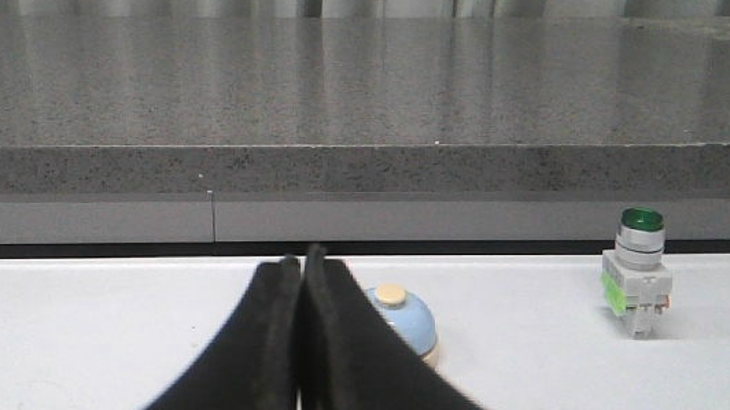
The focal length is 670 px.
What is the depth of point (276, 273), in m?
0.119
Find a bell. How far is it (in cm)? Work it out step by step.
Position in the image: (405, 320)
Edge pixels: (379, 284), (435, 344)
Apparent span = √((435 − 379)² + (344 − 284)²) = 82 px
Actual span ≈ 4.9 cm
Depth = focal length × actual span / apparent span = 670 × 4.9 / 82 = 40.0 cm
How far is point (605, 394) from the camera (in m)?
0.392
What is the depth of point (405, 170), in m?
0.516
